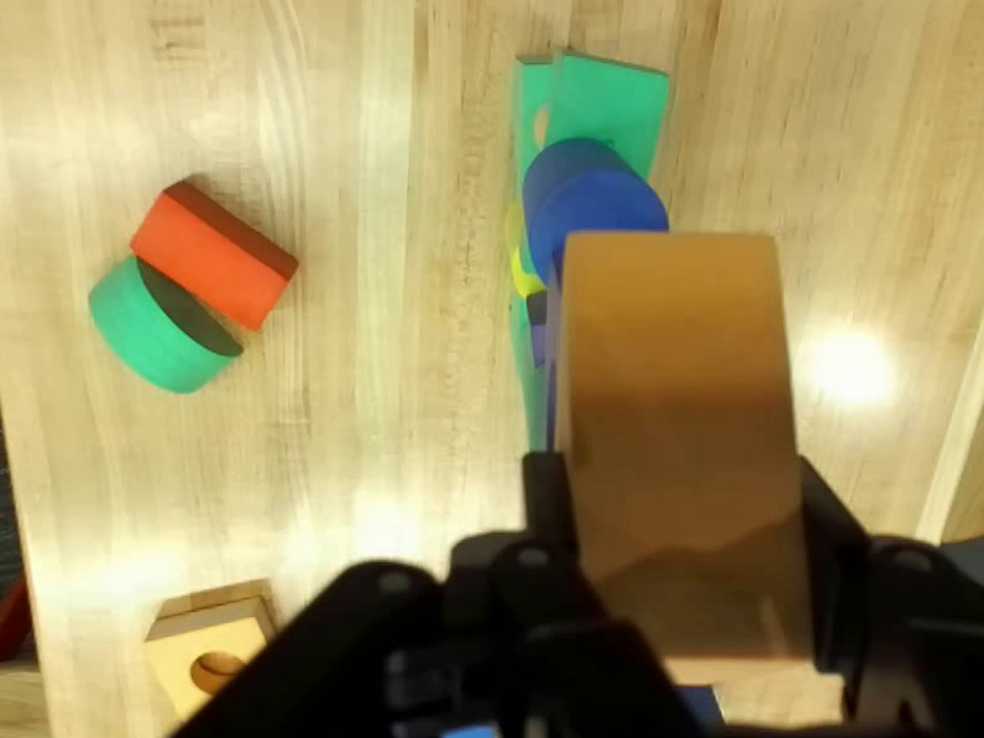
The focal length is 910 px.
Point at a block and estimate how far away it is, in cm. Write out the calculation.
Location: (195, 244)
Endpoints: (150, 210), (278, 299)
Span in the image = sqrt((278 - 150)^2 + (299 - 210)^2) = 156 px
Real span ≈ 7.5 cm
Distance from the camera = focal length * real span / span in the image = 910 * 7.5 / 156 = 43.8 cm
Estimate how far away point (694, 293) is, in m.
0.165
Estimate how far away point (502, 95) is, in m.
0.474
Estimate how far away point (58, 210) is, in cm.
48.9
